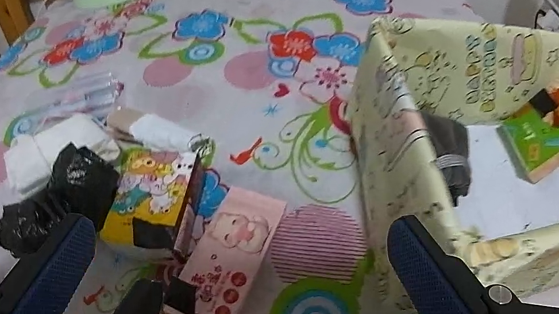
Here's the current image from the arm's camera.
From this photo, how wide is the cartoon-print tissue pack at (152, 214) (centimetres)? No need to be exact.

5 cm.

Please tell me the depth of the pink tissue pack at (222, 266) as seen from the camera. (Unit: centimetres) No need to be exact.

19 cm.

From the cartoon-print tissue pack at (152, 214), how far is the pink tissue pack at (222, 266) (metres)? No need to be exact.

0.05 m.

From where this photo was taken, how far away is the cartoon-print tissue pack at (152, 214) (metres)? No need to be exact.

0.20 m.

